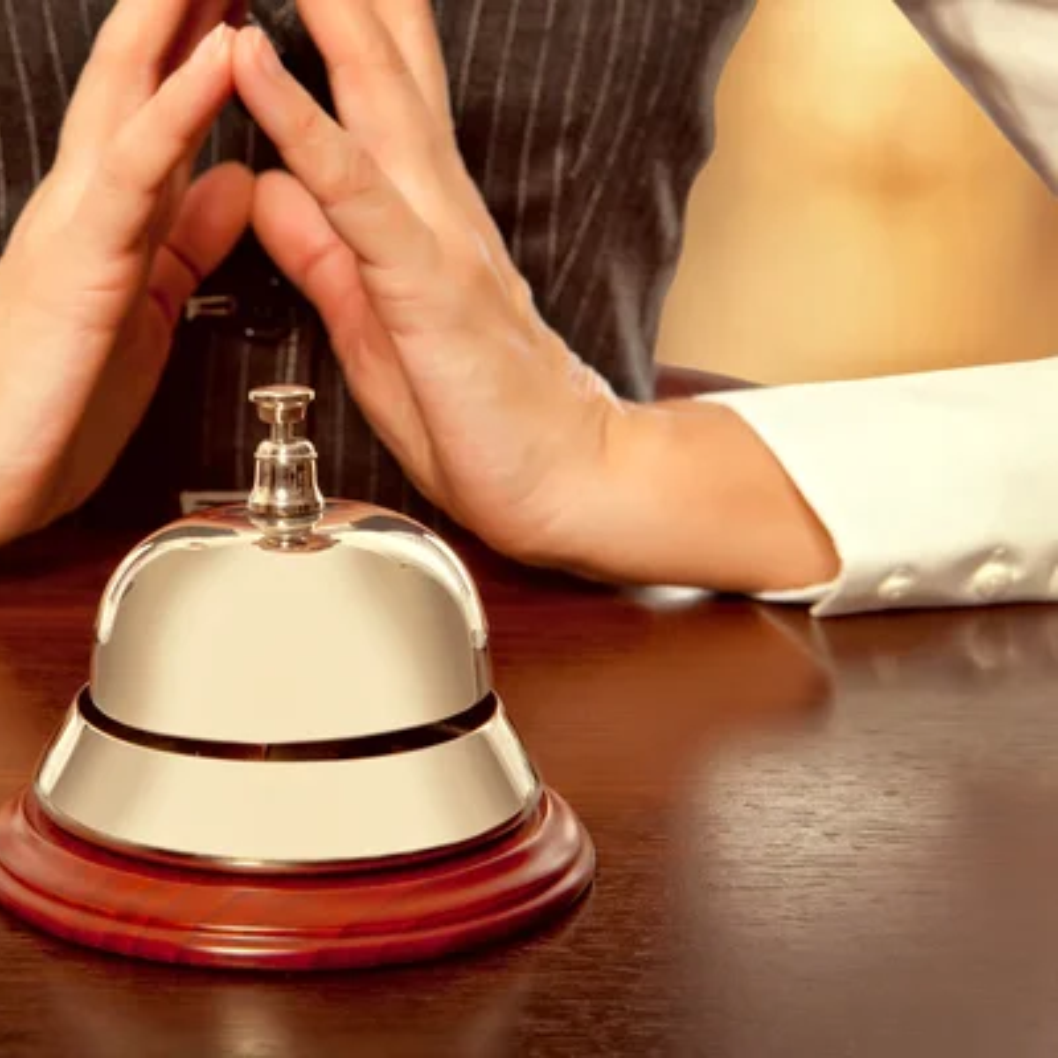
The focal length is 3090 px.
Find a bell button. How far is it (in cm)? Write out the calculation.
Pixel: (284, 464)
Edges: (281, 387), (286, 538)
Apparent span = √((286 − 281)² + (538 − 387)²) = 151 px
Physical span ≈ 2.6 cm
Distance from the camera = focal length × physical span / apparent span = 3090 × 2.6 / 151 = 53.2 cm
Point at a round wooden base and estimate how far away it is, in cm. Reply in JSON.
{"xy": [286, 903], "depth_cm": 51.7}
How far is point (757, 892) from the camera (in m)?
0.55
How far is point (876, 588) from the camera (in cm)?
74.7
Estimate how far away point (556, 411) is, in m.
0.75
